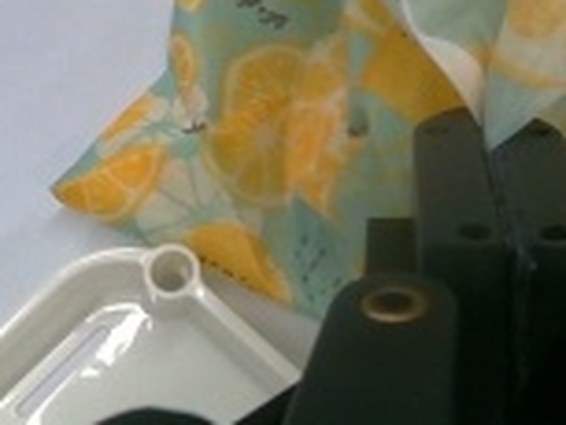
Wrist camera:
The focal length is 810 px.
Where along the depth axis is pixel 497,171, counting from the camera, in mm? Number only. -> 96
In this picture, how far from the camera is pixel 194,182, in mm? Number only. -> 269
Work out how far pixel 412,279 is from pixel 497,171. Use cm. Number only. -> 2.6
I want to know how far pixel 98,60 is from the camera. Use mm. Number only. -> 305
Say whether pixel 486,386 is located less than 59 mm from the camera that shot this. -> no
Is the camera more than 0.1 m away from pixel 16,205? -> yes
